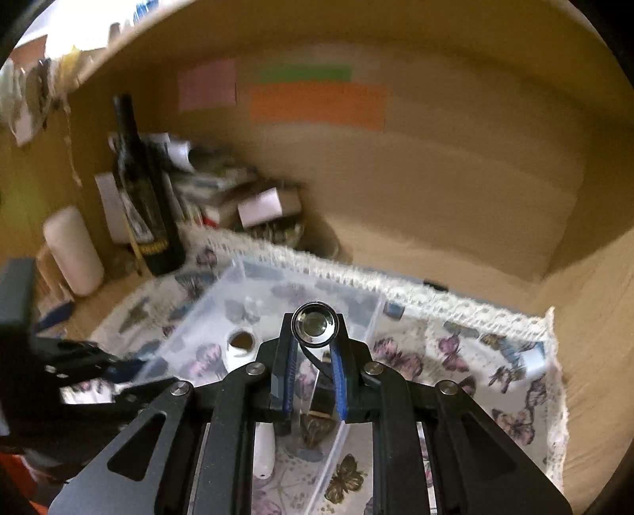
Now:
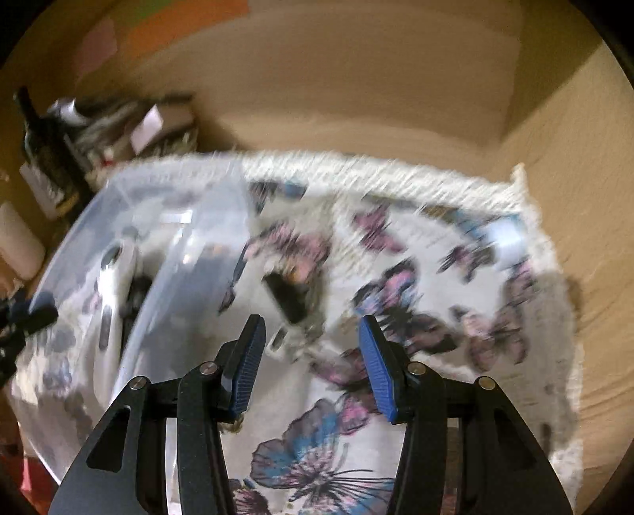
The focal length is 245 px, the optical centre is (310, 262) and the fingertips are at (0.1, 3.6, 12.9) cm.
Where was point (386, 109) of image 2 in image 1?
[465, 245]
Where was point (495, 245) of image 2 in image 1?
[524, 367]
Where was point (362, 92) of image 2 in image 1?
[453, 231]
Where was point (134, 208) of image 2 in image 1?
[243, 285]
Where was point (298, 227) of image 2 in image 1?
[401, 345]
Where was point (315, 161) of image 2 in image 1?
[414, 289]
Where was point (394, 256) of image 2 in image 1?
[462, 375]
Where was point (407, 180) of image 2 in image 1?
[475, 313]
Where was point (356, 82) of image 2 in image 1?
[451, 222]
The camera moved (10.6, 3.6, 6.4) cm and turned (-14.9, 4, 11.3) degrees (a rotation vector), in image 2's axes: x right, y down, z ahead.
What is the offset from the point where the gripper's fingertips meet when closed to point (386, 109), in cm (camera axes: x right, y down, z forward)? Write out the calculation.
Match in image 1: (465, 245)
Lens distortion: too large to triangulate
Depth by eye ~ 24.2 cm
Right of the camera ~ 9.1 cm
Down from the camera ~ -18.4 cm
From the fingertips = (right, down, depth) - fingertips = (9.1, -18.4, 24.2) - (0.1, 3.6, 12.9) = (9.0, -22.0, 11.3) cm
Would the fingertips close on that exact spot? no
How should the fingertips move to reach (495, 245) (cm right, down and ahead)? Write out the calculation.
Match in image 1: (524, 367)
Lens distortion: too large to triangulate
Depth by eye ~ 15.9 cm
Right of the camera ~ 15.2 cm
Down from the camera ~ -1.5 cm
From the fingertips = (right, down, depth) - fingertips = (15.2, -1.5, 15.9) - (0.1, 3.6, 12.9) = (15.1, -5.1, 3.0) cm
Would the fingertips close on that exact spot? no
